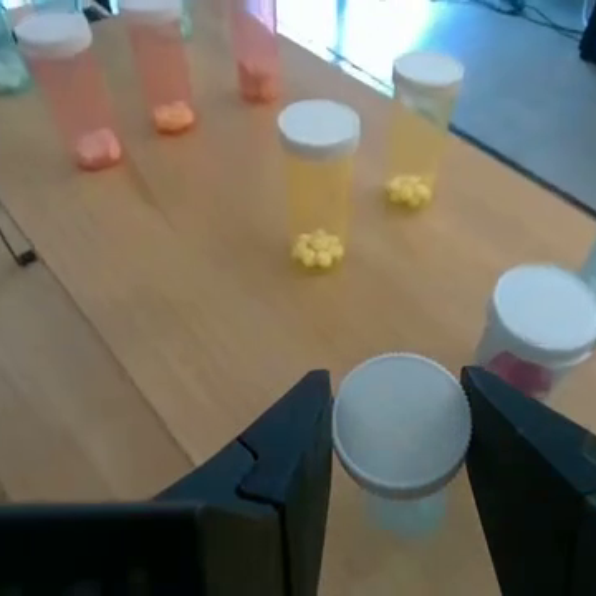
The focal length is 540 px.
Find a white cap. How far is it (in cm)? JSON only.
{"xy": [399, 408], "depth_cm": 9.7}
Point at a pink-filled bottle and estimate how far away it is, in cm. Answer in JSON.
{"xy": [53, 33], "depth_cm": 20.2}
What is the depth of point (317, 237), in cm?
20.5
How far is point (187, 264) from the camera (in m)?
0.213
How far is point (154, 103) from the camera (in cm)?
26.2
